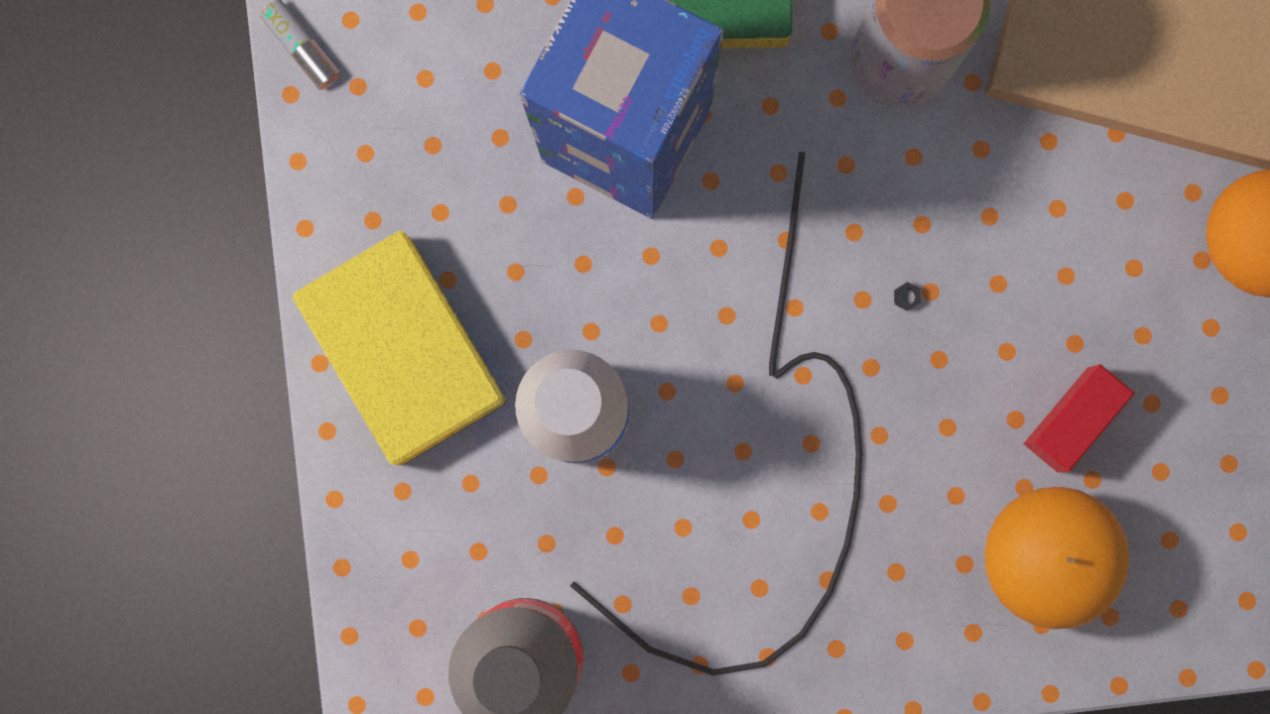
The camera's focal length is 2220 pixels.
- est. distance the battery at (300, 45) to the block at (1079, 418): 0.438 metres
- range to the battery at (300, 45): 1.140 metres
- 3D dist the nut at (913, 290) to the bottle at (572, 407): 0.227 metres
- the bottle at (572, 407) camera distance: 0.999 metres
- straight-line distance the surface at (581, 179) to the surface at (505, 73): 0.071 metres
